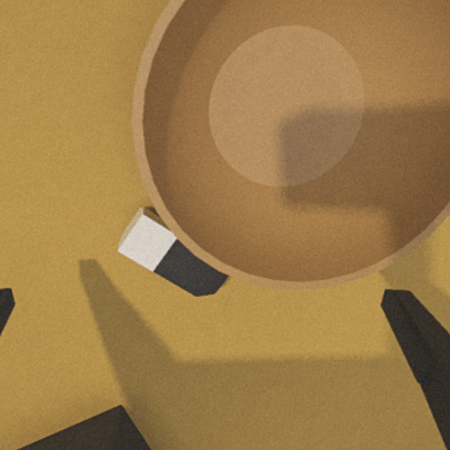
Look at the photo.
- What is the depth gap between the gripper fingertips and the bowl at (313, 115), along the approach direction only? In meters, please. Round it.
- 0.06 m
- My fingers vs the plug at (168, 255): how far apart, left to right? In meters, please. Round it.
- left: 0.01 m
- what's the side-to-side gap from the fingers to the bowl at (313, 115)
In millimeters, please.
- right: 42 mm
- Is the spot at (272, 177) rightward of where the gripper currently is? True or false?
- true
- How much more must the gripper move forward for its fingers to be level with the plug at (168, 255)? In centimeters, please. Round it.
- 3 cm
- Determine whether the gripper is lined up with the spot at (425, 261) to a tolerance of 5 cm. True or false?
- false
